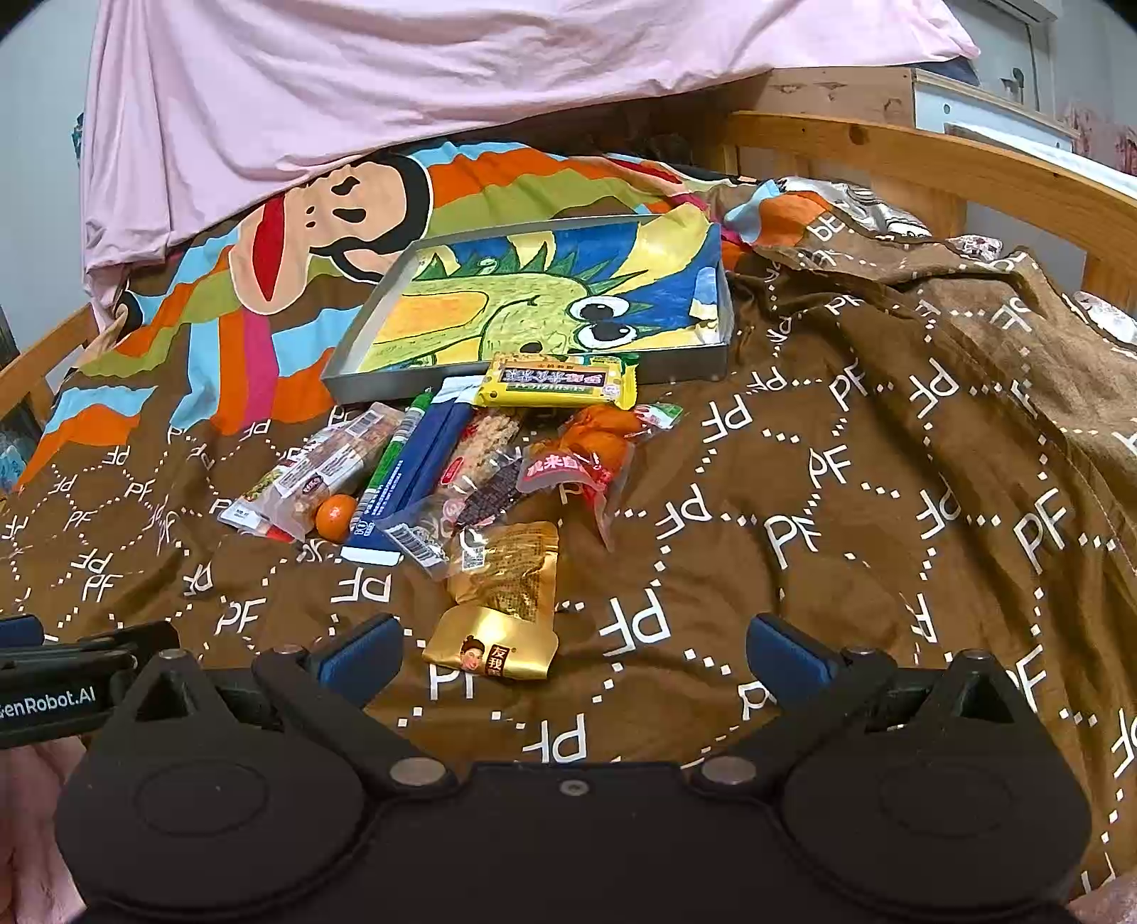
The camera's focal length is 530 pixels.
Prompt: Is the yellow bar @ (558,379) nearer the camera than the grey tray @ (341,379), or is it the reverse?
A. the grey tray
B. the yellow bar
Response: B. the yellow bar

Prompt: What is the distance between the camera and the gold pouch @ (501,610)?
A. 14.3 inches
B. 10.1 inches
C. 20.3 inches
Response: B. 10.1 inches

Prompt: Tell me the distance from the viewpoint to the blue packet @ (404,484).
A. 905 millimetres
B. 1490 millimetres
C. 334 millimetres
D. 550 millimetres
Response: C. 334 millimetres

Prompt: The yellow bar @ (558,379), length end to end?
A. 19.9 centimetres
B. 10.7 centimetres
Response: B. 10.7 centimetres

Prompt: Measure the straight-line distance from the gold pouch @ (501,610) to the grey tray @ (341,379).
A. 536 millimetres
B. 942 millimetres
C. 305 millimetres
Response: C. 305 millimetres

